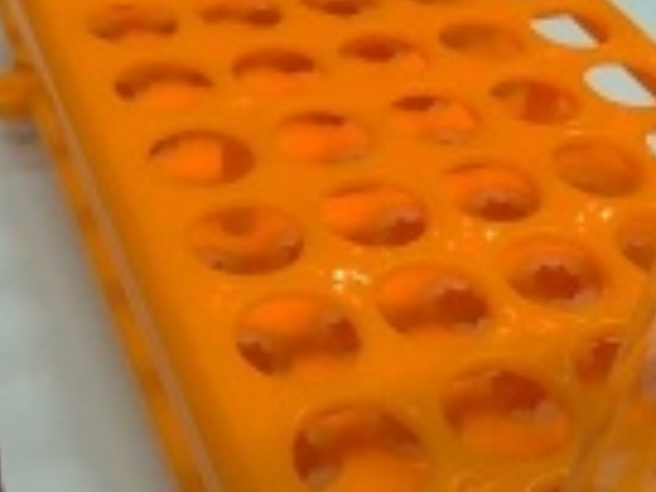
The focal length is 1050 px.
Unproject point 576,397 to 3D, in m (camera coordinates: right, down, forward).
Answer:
(0.036, 0.022, 0.149)

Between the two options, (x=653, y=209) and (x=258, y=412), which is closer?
(x=258, y=412)

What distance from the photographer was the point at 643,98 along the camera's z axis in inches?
9.39

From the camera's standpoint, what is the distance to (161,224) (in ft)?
0.558

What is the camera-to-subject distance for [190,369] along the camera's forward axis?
150 mm

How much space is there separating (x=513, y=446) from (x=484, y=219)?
0.053 m

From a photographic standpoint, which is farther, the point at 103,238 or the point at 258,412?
the point at 103,238

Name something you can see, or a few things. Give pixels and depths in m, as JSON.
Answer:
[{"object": "orange tube rack", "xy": [306, 137], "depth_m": 0.196}]

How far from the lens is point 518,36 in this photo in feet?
0.731

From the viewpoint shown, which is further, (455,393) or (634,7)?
(634,7)

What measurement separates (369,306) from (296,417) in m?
0.025

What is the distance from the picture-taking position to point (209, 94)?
0.659ft

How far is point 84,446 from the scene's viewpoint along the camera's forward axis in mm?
196

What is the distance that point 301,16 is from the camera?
222mm

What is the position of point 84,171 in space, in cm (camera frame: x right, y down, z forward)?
(-4.2, -1.3, 18.7)

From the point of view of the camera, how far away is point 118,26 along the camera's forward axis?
220 mm

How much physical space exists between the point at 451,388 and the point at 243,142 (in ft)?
0.209

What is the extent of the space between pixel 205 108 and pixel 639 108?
0.085 m
